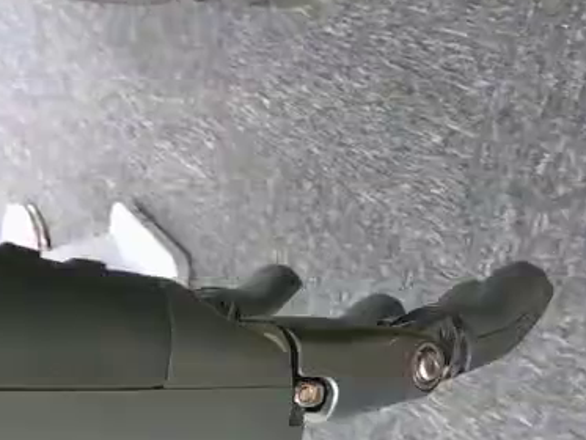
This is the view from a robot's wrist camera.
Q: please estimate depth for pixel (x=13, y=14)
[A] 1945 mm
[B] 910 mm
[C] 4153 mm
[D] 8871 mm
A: [A]
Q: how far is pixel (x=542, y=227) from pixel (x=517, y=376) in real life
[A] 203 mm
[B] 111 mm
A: [A]
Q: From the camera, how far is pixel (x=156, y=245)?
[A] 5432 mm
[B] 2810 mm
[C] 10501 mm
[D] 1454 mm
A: [D]
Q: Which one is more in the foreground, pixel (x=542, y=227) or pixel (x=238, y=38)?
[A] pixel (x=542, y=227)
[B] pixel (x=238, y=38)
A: [A]
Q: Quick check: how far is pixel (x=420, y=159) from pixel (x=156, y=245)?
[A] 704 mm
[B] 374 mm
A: [A]
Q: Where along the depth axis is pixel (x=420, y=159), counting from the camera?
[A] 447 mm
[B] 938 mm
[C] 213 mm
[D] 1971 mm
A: [B]
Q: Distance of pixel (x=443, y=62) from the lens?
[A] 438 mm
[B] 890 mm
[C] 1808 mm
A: [B]
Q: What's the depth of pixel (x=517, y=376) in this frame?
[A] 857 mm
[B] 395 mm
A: [A]
